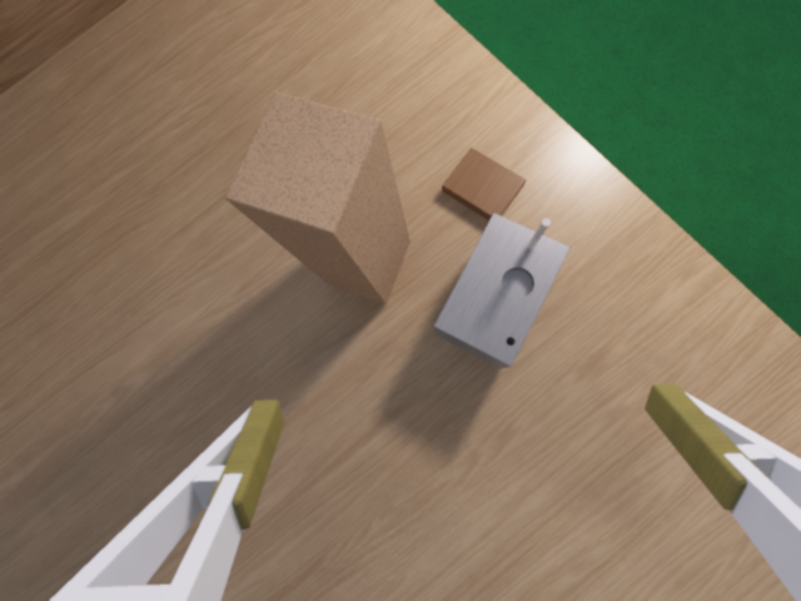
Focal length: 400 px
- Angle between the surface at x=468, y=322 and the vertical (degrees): 90
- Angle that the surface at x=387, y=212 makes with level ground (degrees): 90
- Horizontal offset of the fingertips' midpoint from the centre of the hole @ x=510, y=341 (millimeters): 61
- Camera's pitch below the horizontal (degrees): 77
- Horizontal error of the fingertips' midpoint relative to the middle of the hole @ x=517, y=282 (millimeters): 102
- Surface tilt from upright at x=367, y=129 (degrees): 89
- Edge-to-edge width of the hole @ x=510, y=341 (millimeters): 7
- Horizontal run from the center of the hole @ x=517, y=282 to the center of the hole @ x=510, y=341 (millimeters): 49
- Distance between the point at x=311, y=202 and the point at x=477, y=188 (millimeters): 230
